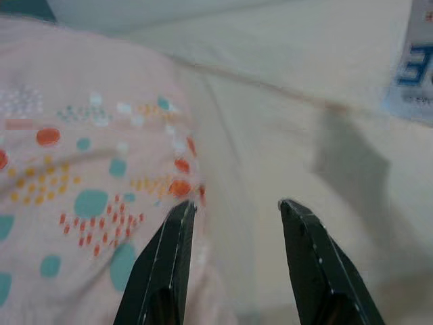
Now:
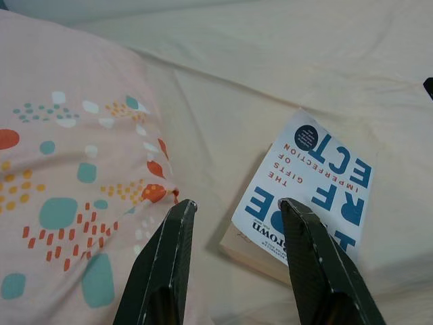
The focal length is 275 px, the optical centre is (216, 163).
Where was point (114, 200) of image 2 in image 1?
[141, 194]
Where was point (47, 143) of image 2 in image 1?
[84, 141]
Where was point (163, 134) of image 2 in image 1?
[192, 133]
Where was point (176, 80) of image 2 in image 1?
[207, 82]
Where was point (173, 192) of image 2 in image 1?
[199, 188]
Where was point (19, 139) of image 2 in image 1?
[60, 137]
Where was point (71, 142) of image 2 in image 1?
[104, 139]
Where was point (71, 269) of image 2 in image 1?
[100, 255]
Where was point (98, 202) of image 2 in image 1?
[126, 195]
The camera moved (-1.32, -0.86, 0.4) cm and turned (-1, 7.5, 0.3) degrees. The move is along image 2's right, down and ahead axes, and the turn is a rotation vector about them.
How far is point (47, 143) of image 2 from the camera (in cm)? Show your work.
Same point in image 1: (84, 141)
Lens distortion: small
With the camera's turn undone = (84, 141) rotated by (1, -7.5, -0.3) degrees = (36, 135)
Disparity in x = 36 − 47 = -11 px
Pixels from centre = 36 − 216 = -180 px
Depth = (focal length × move right − pixels from centre × move ahead) ÷ disparity = (275 × (-1.32) − (-180) × 0.4) ÷ (-11) = (-363 − (-72)) ÷ (-11) = -291 ÷ (-11) = 26.5 cm
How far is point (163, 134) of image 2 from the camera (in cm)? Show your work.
Same point in image 1: (192, 133)
Lens distortion: small
With the camera's turn undone = (192, 133) rotated by (1, -7.5, -0.3) degrees = (155, 128)
Disparity in x = 155 − 163 = -8 px, too small to triangulate
Estimated depth ≈ 43.3 cm
